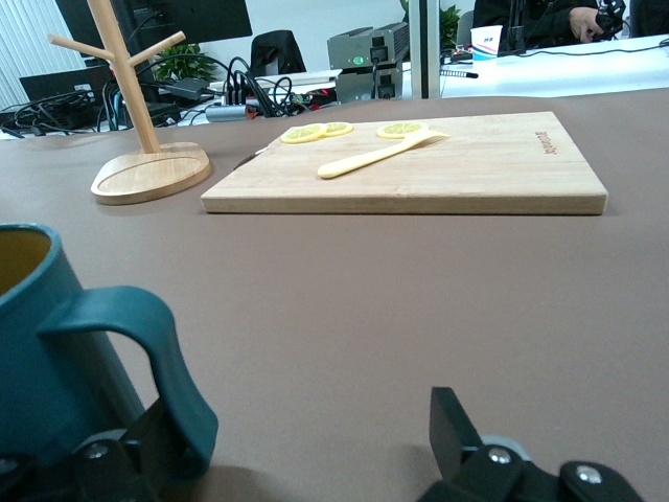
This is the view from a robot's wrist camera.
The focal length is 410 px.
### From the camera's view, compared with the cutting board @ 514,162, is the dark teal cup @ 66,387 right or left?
left

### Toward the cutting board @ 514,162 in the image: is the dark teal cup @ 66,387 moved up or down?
up

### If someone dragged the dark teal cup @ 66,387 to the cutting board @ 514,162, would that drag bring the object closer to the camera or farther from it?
farther

